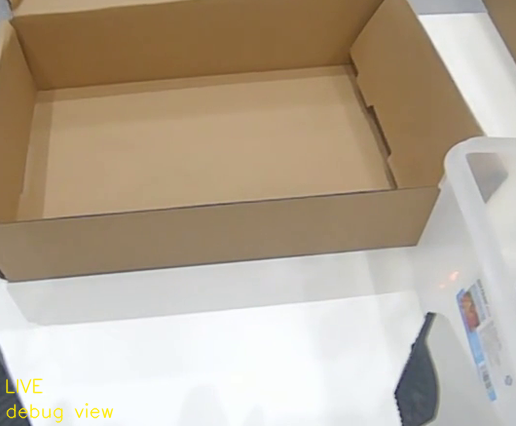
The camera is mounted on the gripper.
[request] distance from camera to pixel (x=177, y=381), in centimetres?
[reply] 26.6 cm
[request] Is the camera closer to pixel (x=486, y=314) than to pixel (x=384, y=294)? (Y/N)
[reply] Y
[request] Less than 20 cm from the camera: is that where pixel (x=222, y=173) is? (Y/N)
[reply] N
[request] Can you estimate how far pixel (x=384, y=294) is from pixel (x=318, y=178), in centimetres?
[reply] 10.6 cm
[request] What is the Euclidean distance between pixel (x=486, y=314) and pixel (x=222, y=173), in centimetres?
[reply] 20.6 cm
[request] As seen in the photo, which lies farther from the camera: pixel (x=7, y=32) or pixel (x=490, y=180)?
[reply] pixel (x=7, y=32)
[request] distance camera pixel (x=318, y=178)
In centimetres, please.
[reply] 37.8 cm
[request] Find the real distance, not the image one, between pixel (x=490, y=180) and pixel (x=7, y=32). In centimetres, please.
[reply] 34.6 cm
